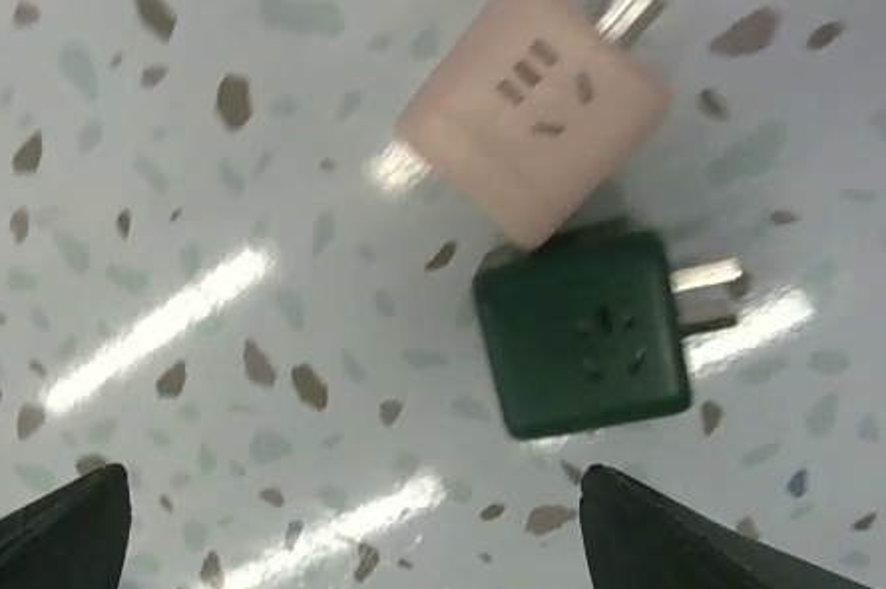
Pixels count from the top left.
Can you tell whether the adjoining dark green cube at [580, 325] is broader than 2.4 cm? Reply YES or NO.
YES
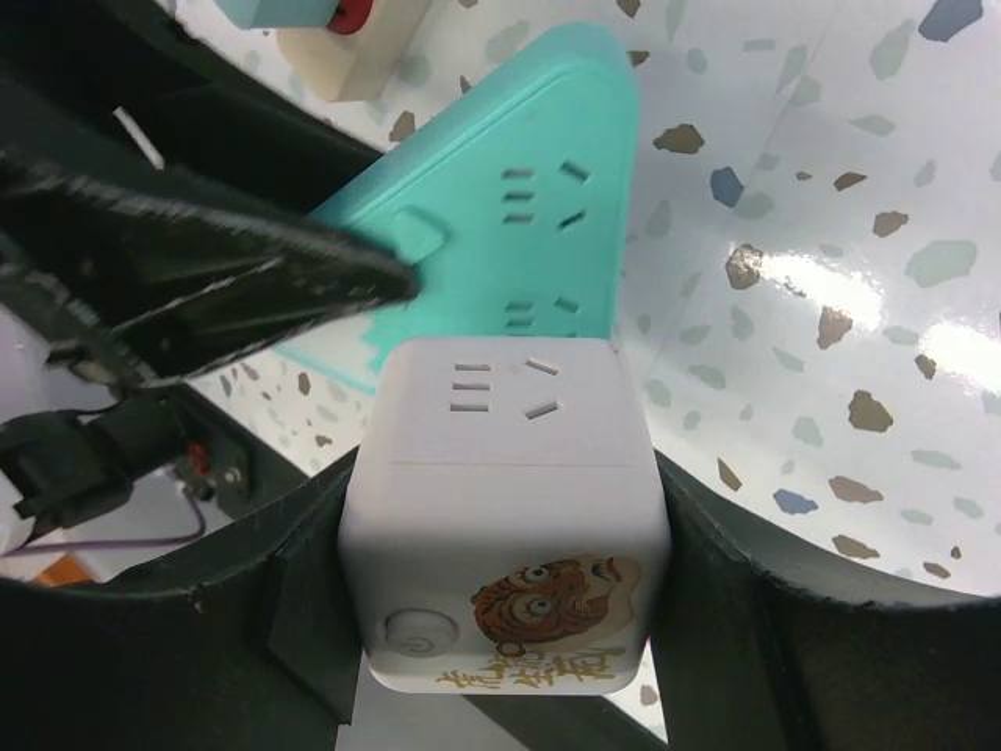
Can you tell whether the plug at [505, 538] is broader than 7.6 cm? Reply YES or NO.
NO
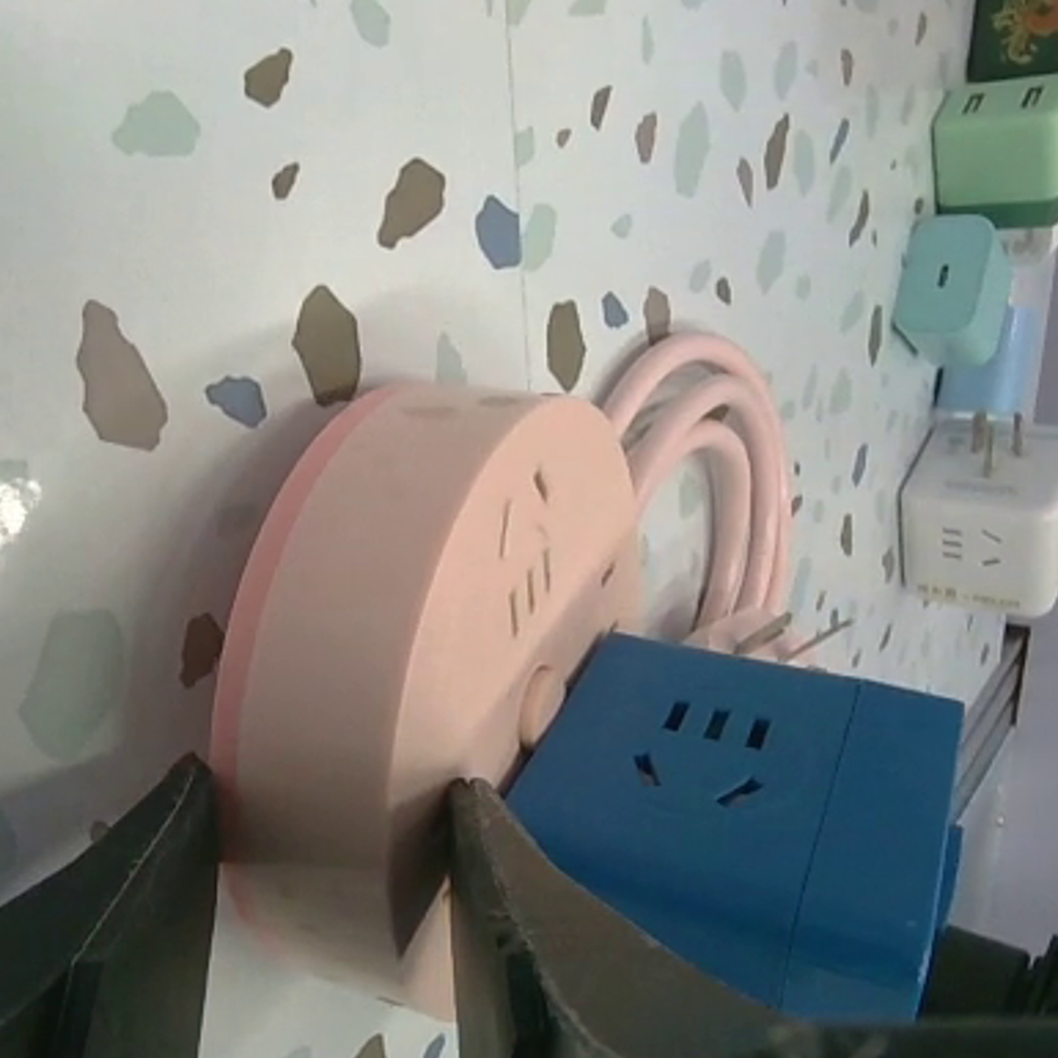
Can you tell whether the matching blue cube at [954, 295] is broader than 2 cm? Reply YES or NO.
YES
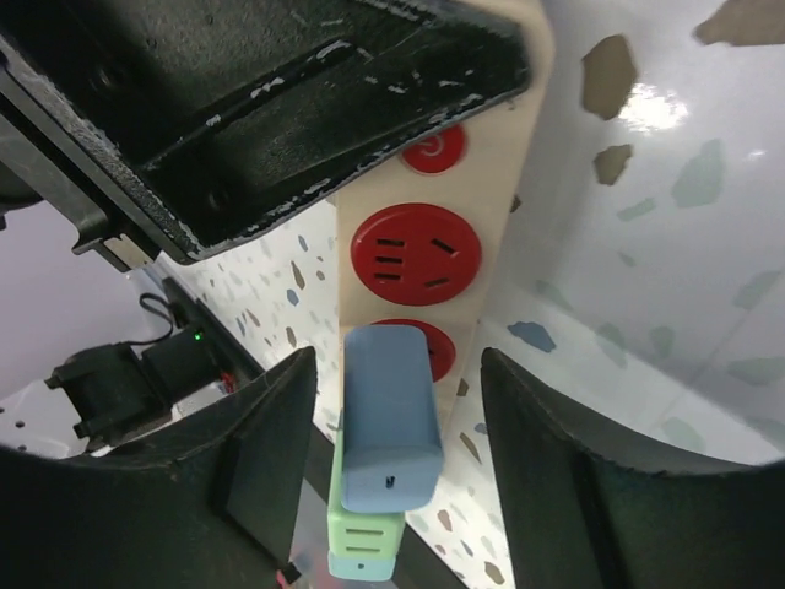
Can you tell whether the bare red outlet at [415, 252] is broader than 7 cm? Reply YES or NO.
NO
